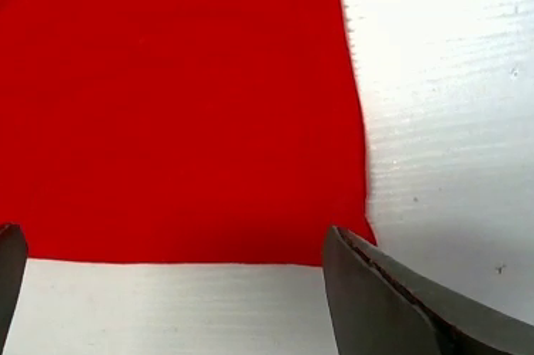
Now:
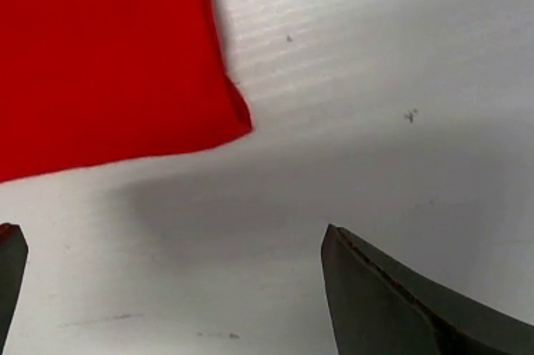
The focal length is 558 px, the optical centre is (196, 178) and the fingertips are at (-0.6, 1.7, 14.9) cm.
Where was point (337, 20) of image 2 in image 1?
[453, 191]
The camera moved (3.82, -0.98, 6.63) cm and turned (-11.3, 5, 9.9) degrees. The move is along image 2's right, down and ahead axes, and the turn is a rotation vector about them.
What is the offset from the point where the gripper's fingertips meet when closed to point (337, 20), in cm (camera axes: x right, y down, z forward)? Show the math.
Match in image 1: (453, 191)
Lens distortion: small
Without the rotation = (453, 191) rotated by (11.3, -5, -9.9) degrees = (390, 42)
Disparity in x = 390 - 337 = 53 px
Pixels from centre = 390 - 196 = 194 px
Depth = (focal length * move right - pixels from centre * move ahead) / disparity = (558 * 3.82 - 194 * 6.63) / 53 = (2131.56 - 1286.22) / 53 = 845.34 / 53 = 15.9 cm
Right of the camera = (x - centre x) * depth / focal length = (337 - 196) * 15.9 / 558 = 4.0 cm
Down from the camera = (y - centre y) * depth / focal length = (20 - 178) * 15.9 / 558 = -4.5 cm
Offset = (right, down, depth) - fingertips = (4.0, -4.5, 15.9) - (-0.6, 1.7, 14.9) = (4.6, -6.2, 1.0) cm
Between the fingers? no
